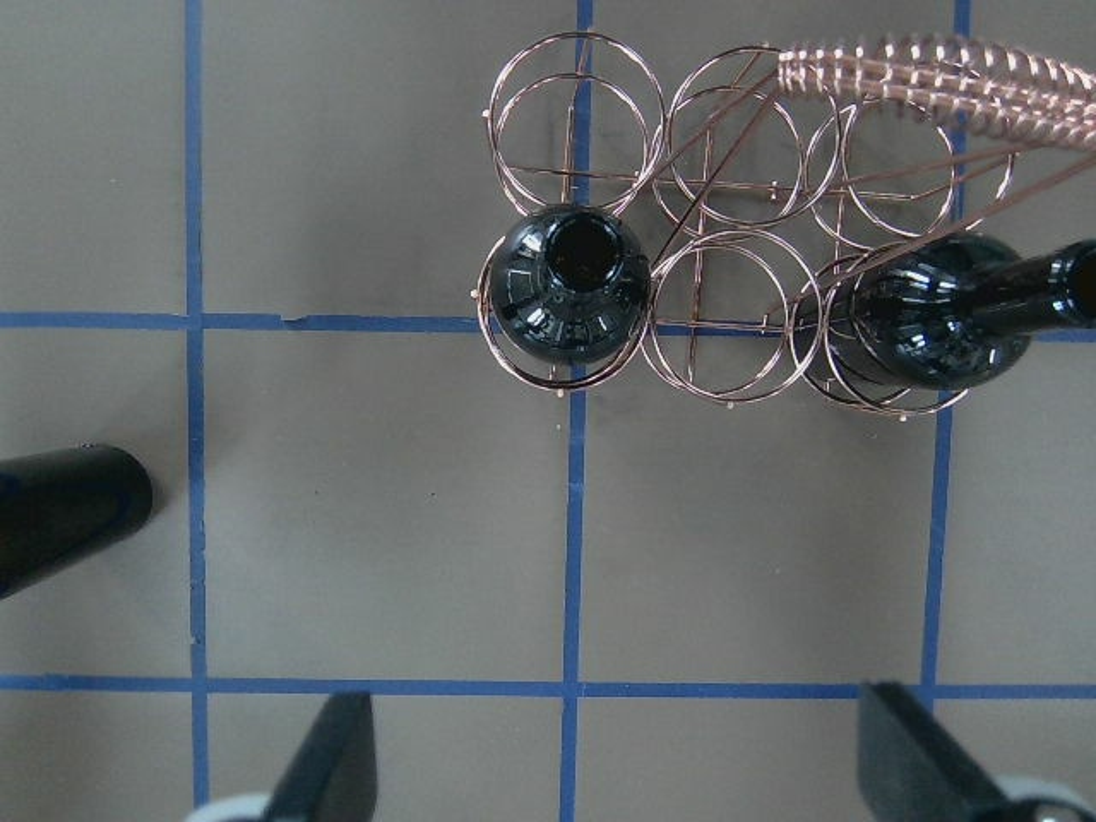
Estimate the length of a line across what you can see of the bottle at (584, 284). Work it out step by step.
True span ≈ 7.0 cm
Opposite edges: (490, 284), (649, 284)
Span in the image = 649 − 490 = 159 px
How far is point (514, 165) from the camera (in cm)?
49.9
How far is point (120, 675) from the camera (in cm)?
52.0
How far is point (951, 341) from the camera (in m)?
0.332
